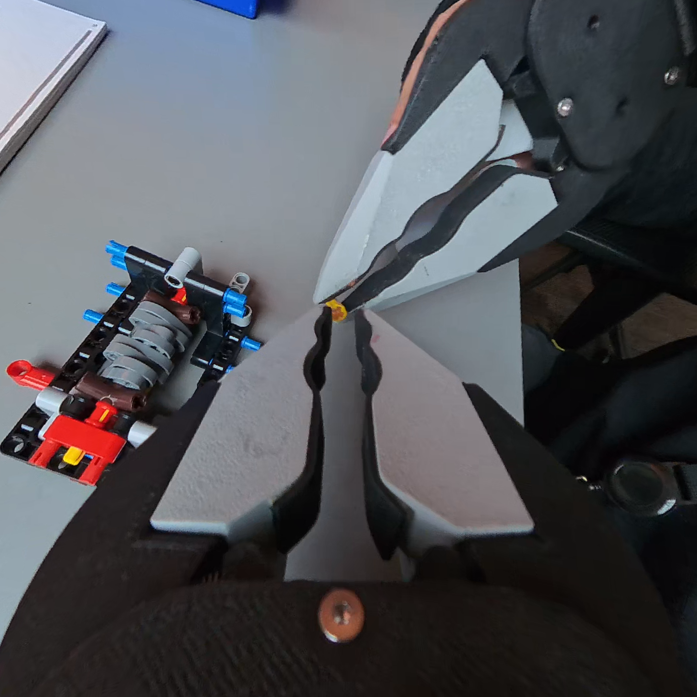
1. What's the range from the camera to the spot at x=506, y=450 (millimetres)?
78 mm
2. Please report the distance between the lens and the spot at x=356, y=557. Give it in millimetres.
157 mm
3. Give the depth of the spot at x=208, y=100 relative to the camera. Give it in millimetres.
249 mm
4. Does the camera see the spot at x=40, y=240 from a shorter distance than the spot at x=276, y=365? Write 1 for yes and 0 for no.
0
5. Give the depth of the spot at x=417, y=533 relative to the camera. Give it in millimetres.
68 mm
